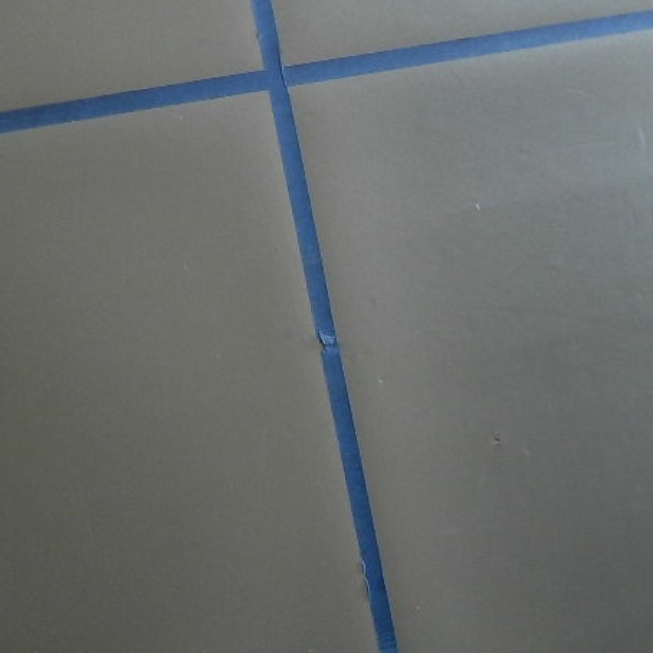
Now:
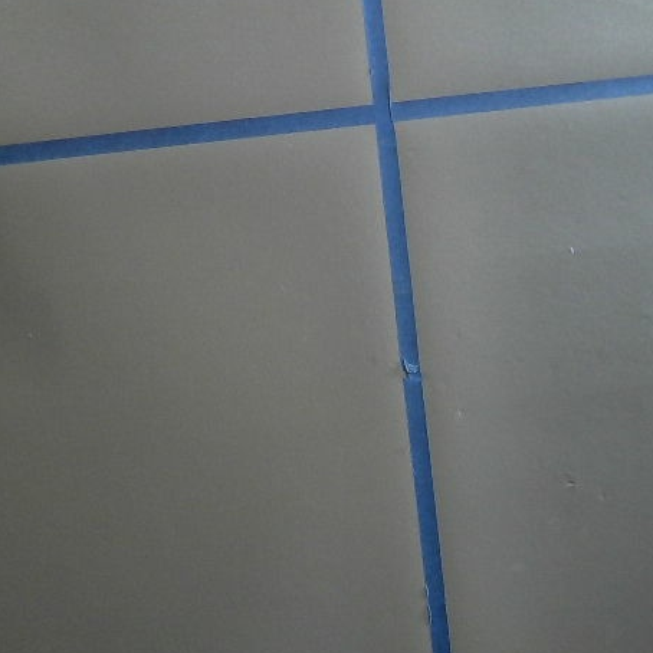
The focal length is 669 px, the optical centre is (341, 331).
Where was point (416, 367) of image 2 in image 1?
[333, 338]
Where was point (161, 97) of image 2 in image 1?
[36, 73]
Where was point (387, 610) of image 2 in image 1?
[325, 590]
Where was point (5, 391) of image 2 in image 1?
out of view
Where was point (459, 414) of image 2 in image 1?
[380, 382]
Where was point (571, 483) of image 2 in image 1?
[497, 441]
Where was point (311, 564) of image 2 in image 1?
[242, 552]
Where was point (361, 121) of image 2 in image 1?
[253, 88]
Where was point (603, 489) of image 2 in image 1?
[528, 443]
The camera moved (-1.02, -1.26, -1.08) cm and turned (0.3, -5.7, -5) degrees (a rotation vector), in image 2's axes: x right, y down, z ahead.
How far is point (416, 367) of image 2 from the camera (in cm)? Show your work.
Same point in image 1: (333, 338)
Lens distortion: small
Without the rotation = (333, 338) rotated by (-0.3, 5.7, 5) degrees = (399, 344)
Shift in y = 344 - 367 = -23 px
Pixels from centre = 344 - 331 = 13 px
Depth = (focal length · move down - pixels from centre · move ahead) / shift = (669 · (-1.26) - 13 · (-1.08)) / (-23) = (-842.94 - (-14.04)) / (-23) = -828.9 / (-23) = 36.0 cm
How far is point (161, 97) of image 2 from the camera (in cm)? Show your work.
Same point in image 1: (36, 73)
Lens distortion: small
Without the rotation = (36, 73) rotated by (-0.3, 5.7, 5) degrees = (136, 65)
Shift in y = 65 - 97 = -32 px
Pixels from centre = 65 - 331 = -266 px
Depth = (focal length · move down - pixels from centre · move ahead) / shift = (669 · (-1.26) - (-266) · (-1.08)) / (-32) = (-842.94 - 287.28) / (-32) = -1130.22 / (-32) = 35.3 cm
